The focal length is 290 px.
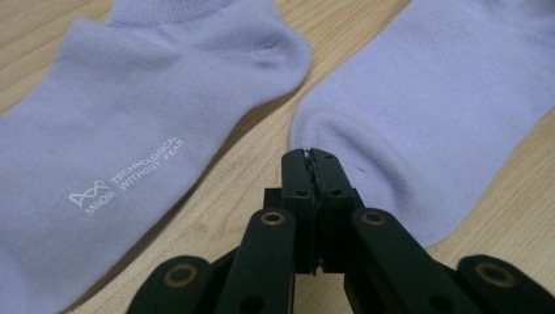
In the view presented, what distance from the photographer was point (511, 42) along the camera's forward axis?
141mm

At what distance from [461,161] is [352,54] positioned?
0.07 metres

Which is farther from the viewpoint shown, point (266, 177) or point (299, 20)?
point (299, 20)

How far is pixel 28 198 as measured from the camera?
0.10 m

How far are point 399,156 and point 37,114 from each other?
0.499ft

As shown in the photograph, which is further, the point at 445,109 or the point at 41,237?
the point at 445,109

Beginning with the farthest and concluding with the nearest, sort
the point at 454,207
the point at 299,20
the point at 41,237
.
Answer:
1. the point at 299,20
2. the point at 454,207
3. the point at 41,237

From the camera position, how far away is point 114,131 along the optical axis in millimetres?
120

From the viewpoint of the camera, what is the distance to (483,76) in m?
0.14

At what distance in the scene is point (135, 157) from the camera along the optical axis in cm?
11.8

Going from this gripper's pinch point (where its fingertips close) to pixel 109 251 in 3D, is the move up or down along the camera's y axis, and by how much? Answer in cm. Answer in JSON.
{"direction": "down", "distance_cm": 2.7}

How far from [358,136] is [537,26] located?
0.403 feet

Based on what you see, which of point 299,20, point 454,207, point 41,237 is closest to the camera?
point 41,237

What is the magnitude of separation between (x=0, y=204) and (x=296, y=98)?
11.9cm

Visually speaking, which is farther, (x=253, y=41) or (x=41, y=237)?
(x=253, y=41)

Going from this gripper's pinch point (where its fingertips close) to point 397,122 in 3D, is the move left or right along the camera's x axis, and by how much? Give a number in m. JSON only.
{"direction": "right", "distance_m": 0.044}

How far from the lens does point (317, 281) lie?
0.351 ft

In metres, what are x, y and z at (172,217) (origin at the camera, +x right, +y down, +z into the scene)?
(-0.042, 0.024, 0.112)

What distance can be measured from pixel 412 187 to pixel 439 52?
7.0 cm

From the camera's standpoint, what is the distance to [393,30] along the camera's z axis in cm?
14.1

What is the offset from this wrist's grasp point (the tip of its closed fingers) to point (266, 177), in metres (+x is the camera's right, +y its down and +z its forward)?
(-0.014, 0.001, 0.006)

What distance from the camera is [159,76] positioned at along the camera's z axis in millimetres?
125

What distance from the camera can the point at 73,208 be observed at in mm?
103

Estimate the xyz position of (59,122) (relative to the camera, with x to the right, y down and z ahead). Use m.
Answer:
(-0.092, -0.015, 0.119)

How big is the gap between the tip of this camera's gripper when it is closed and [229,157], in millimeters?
32

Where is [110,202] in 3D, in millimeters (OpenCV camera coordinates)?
(-64, 17, 108)

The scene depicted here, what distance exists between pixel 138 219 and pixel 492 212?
144 millimetres
